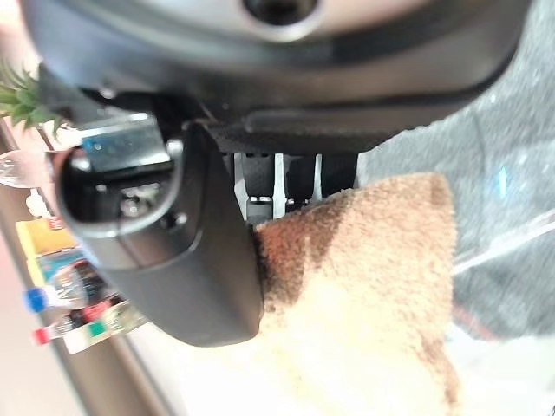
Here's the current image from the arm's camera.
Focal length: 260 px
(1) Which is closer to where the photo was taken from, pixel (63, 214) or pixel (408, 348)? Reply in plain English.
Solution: Comparing pixel (63, 214) with pixel (408, 348), the nearer to the camera is pixel (63, 214).
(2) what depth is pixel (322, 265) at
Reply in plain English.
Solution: Pixel (322, 265) has a depth from the camera of 98 millimeters.
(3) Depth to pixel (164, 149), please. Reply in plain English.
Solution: Measured from the camera, pixel (164, 149) is 55 millimeters away.
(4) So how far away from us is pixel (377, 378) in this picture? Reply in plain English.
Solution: The scene depth at pixel (377, 378) is 90 millimeters.
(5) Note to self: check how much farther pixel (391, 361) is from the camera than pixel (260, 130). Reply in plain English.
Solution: The range offset of pixel (391, 361) beyond pixel (260, 130) is 22 millimeters.
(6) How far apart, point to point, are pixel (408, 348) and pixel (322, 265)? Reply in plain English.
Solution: The direct distance between pixel (408, 348) and pixel (322, 265) works out to 38 millimeters.
